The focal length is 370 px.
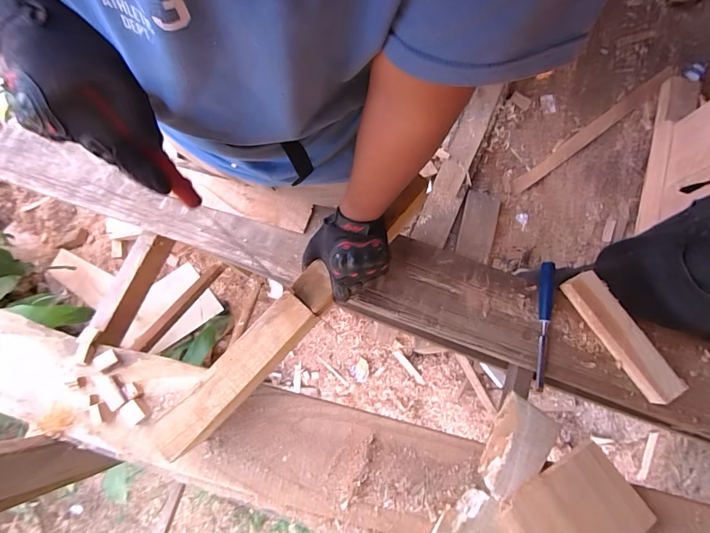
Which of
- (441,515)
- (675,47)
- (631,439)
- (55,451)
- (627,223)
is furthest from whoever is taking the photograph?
(675,47)

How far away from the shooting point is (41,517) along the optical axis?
70.10 inches

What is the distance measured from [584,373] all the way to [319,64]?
2.137 feet

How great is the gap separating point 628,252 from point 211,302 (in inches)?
49.94

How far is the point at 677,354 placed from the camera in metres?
0.651

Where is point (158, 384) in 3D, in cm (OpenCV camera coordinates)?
(-34.6, 20.9, 66.3)

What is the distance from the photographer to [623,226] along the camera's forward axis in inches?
52.81

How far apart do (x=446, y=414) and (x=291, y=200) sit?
3.204 ft

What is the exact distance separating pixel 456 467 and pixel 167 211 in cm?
68.7

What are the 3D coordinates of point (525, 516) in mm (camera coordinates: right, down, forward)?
(256, 375, 563)

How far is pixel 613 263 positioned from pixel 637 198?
2.499ft

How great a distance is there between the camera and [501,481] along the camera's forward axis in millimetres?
590

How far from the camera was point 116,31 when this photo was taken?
0.252 meters

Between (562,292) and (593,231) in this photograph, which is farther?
(593,231)

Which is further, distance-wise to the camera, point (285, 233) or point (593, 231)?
point (593, 231)

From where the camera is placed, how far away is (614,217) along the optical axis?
53.09 inches

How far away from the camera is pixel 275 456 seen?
631mm

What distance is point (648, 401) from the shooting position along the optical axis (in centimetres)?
62.8

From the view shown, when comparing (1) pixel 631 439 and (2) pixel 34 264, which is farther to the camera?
(2) pixel 34 264

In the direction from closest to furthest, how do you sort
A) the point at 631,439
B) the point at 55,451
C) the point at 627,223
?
the point at 55,451, the point at 631,439, the point at 627,223

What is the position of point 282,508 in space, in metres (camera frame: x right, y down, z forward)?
(-0.123, 0.411, 0.638)

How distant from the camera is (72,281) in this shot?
4.541 feet

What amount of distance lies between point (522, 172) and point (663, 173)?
0.427 meters
